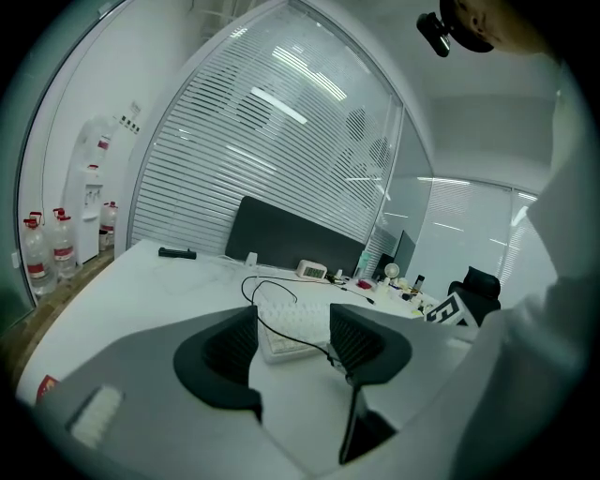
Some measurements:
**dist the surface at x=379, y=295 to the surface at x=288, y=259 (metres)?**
They're about 0.599 m apart.

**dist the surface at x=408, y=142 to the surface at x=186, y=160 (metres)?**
They're about 1.703 m apart.

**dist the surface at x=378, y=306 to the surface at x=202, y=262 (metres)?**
They're about 0.758 m apart.

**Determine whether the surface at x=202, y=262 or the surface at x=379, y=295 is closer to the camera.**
Going with the surface at x=202, y=262.

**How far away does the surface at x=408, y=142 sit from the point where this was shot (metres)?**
About 1.001 m from the camera.

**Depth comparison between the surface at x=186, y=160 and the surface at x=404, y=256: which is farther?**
It would be the surface at x=404, y=256.

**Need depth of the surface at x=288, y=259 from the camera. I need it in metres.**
It's roughly 0.614 m from the lens.

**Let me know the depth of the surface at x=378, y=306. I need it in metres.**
Roughly 0.594 m.

